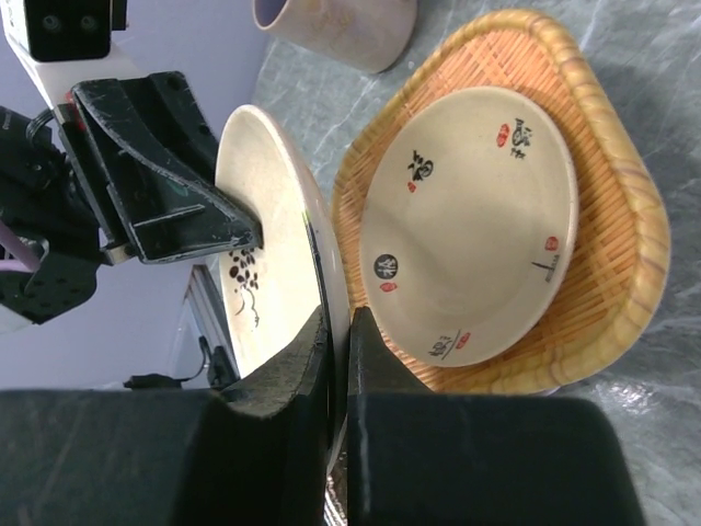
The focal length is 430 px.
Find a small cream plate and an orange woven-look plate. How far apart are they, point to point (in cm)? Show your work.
Small cream plate: pixel (468, 229), depth ≈ 23.6 cm
Orange woven-look plate: pixel (519, 49), depth ≈ 21.6 cm
Gap across the image ≈ 9.2 cm
Depth gap = 23.6 - 21.6 = 2.0 cm
Distance = sqrt(gap across the image^2 + depth gap^2) = sqrt(9.2^2 + 2.0^2) = 9.4 cm
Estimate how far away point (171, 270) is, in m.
0.791
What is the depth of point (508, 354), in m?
0.205
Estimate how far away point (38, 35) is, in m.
0.215
